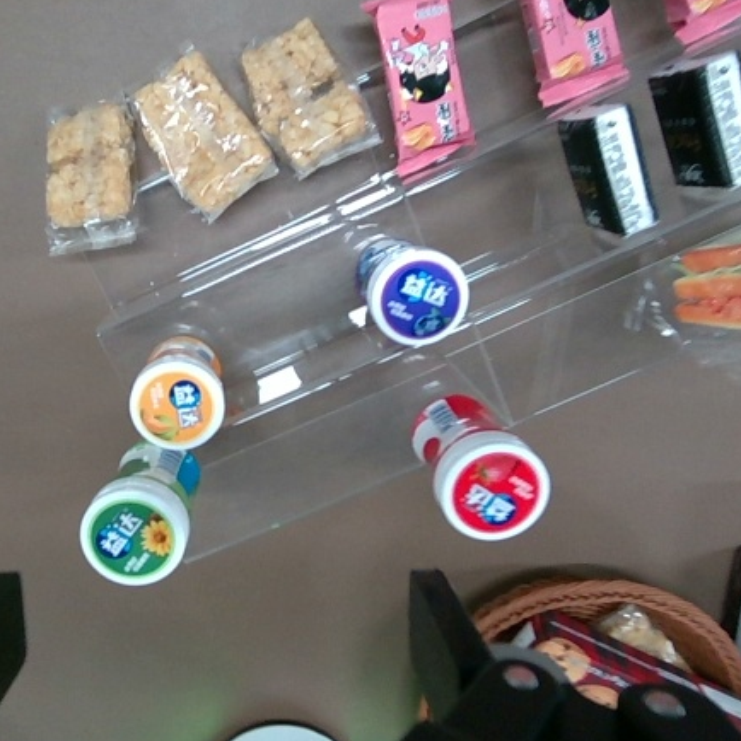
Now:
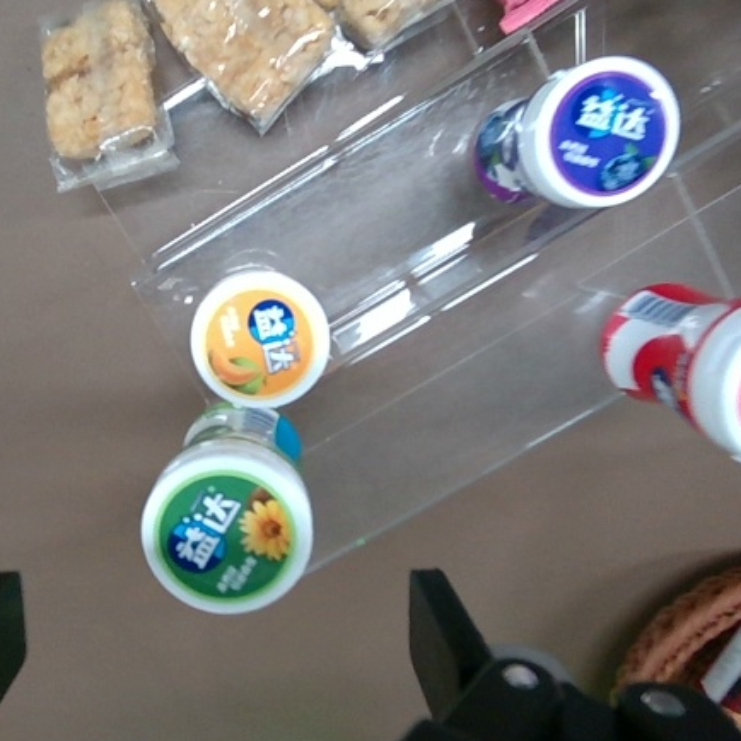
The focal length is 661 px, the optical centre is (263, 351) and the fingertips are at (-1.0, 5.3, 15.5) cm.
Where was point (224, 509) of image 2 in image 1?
[132, 522]
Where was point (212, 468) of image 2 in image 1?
[127, 497]
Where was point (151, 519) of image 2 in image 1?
[86, 523]
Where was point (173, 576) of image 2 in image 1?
[97, 559]
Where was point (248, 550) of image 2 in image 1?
[145, 548]
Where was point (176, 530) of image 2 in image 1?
[102, 532]
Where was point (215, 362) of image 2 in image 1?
[145, 417]
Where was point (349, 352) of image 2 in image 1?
[242, 413]
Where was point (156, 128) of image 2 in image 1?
[128, 216]
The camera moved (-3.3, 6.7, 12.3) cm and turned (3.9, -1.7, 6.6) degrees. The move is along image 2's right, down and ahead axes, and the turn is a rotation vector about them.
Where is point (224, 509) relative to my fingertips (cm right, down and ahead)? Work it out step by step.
Match in image 1: (132, 522)
Lens distortion: small
Without the rotation = (132, 522) rotated by (-3.9, 1.7, -6.6) degrees = (173, 583)
Shift in y = 583 - 509 = 74 px
Pixels from centre = 583 - 351 = 232 px
Depth = (focal length * move down - pixels from centre * move ahead) / shift = (661 * 6.7 - 232 * 12.3) / 74 = (4428.7 - 2853.6) / 74 = 1575.1 / 74 = 21.3 cm
Right of the camera = (x - centre x) * depth / focal length = (224 - 263) * 21.3 / 661 = -1.3 cm
Down from the camera = (y - centre y) * depth / focal length = (509 - 351) * 21.3 / 661 = 5.1 cm
From the fingertips = (right, down, depth) - fingertips = (-1.3, 5.1, 21.3) - (-1.0, 5.3, 15.5) = (-0.3, -0.2, 5.8) cm
Would closing now pinch that exact spot? no
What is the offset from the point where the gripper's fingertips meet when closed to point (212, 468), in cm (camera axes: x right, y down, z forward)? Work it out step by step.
Match in image 1: (127, 497)
Lens distortion: small
Without the rotation = (127, 497) rotated by (-3.9, 1.7, -6.6) degrees = (165, 558)
Shift in y = 558 - 468 = 90 px
Pixels from centre = 558 - 351 = 207 px
Depth = (focal length * move down - pixels from centre * move ahead) / shift = (661 * 6.7 - 207 * 12.3) / 90 = (4428.7 - 2546.1) / 90 = 1882.6 / 90 = 20.9 cm
Right of the camera = (x - centre x) * depth / focal length = (212 - 263) * 20.9 / 661 = -1.6 cm
Down from the camera = (y - centre y) * depth / focal length = (468 - 351) * 20.9 / 661 = 3.7 cm
From the fingertips = (right, down, depth) - fingertips = (-1.6, 3.7, 20.9) - (-1.0, 5.3, 15.5) = (-0.6, -1.6, 5.4) cm
Would closing now pinch that exact spot? no
